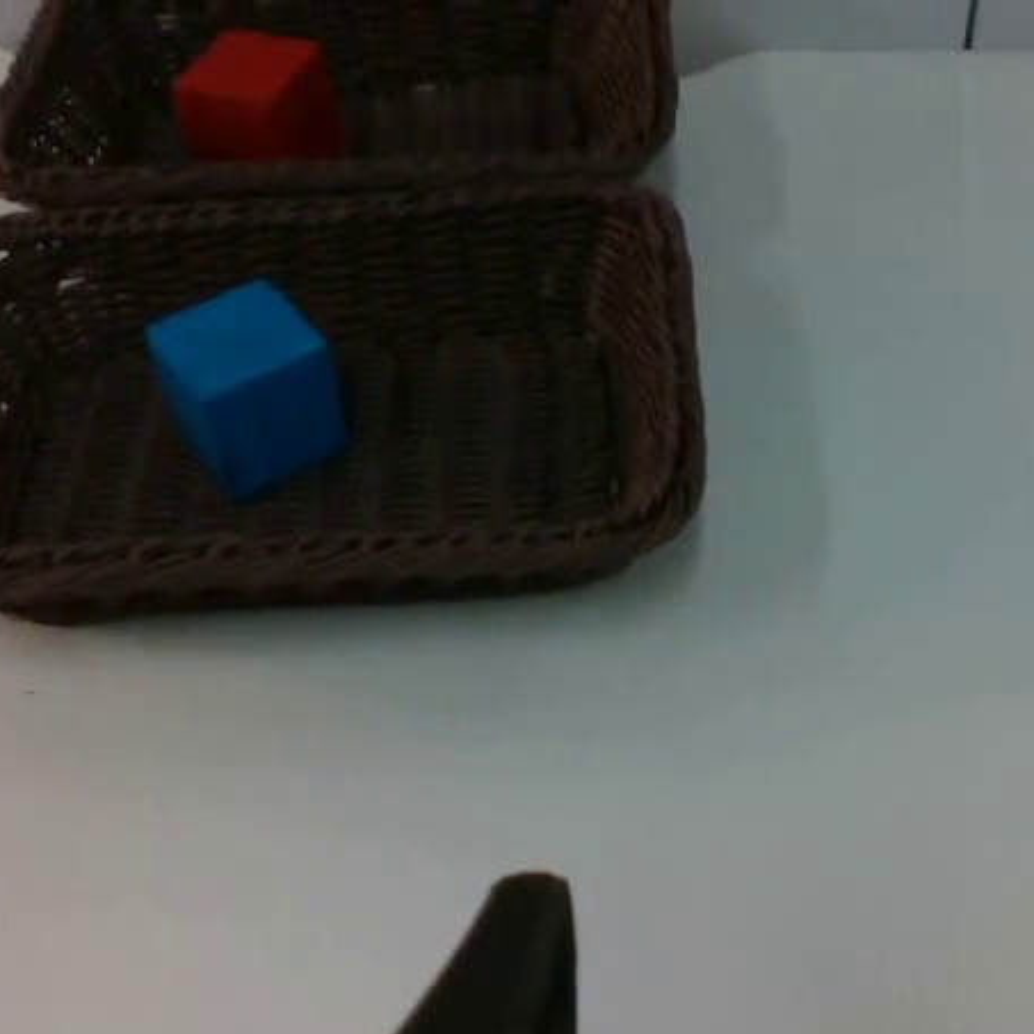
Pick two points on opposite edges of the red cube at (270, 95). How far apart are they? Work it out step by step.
Real size ≈ 7.1 cm
Edge pixels: (172, 95), (336, 95)
Size in the image = 336 − 172 = 164 px
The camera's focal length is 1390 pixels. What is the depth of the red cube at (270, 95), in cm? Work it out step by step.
Depth = focal length × real size ÷ size in the image = 1390 × 7.1 ÷ 164 = 60.2 cm
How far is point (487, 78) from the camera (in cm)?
70.9
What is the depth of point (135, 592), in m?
0.494
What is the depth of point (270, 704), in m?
0.484
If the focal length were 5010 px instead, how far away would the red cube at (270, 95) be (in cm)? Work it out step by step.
Depth = focal length × real size ÷ size in the image = 5010 × 7.1 ÷ 164 = 216.9 cm
